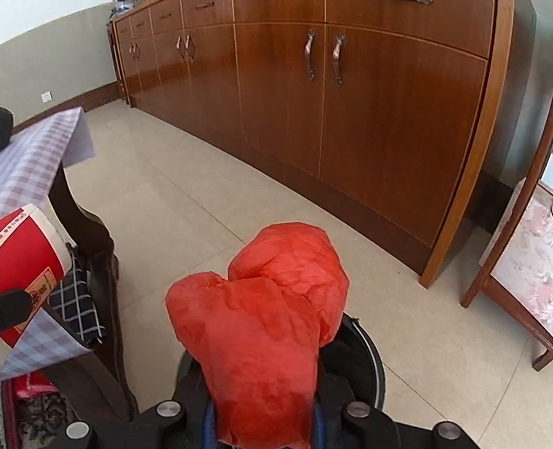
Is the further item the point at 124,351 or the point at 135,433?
the point at 124,351

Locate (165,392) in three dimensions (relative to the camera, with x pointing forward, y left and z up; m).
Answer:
(0.501, 0.216, -0.320)

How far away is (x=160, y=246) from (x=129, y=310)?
0.738 ft

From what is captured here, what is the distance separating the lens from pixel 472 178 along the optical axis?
507mm

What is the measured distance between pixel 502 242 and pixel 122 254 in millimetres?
972

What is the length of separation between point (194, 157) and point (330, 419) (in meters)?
1.290

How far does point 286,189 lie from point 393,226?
41.3 centimetres

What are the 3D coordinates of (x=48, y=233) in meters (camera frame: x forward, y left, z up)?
(0.133, 0.123, 0.000)

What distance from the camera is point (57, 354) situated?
227 mm

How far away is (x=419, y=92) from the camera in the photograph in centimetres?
52.1

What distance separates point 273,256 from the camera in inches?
4.89

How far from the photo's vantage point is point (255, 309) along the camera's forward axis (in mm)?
97

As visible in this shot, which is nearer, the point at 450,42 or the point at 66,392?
the point at 66,392

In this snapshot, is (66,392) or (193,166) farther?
(193,166)

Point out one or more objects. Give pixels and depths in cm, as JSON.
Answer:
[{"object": "bin", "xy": [361, 361], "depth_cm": 34.2}, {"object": "crumpled red plastic bag", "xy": [262, 326], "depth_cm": 9.1}, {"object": "long wooden sideboard", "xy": [332, 77], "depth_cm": 67.5}]

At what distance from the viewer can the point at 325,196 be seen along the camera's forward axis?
905 mm

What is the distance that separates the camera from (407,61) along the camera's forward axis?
0.508m

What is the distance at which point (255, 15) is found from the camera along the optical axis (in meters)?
0.744
